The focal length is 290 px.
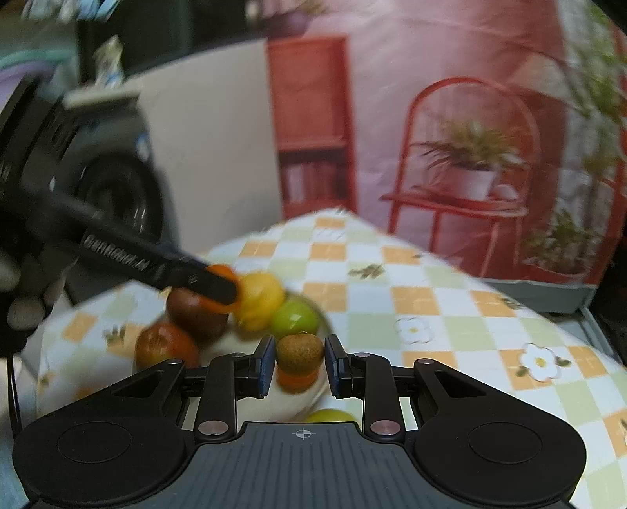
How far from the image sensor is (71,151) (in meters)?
0.673

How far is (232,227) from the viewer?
1234 mm

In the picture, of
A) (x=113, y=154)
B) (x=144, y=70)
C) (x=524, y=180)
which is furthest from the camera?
(x=144, y=70)

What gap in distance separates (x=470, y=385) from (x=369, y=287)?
297 millimetres

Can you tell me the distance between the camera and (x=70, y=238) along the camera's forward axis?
0.103 meters

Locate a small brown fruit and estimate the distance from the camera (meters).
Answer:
(300, 352), 0.136 meters

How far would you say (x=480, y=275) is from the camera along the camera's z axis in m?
0.805

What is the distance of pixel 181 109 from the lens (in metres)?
0.974

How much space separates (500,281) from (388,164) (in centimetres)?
53.8

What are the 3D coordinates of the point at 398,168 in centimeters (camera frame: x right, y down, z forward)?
(25.5, -27.3, 69.8)

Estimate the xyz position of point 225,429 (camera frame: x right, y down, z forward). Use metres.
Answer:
(-0.017, 0.035, 0.057)

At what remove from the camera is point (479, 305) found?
31.5 cm

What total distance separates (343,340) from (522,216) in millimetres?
764

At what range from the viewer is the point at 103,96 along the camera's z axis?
29.65 inches

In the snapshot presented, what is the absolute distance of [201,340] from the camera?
28.7cm

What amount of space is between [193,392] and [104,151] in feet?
3.620

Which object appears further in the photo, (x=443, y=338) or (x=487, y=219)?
(x=487, y=219)

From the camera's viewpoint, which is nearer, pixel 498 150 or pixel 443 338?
pixel 443 338
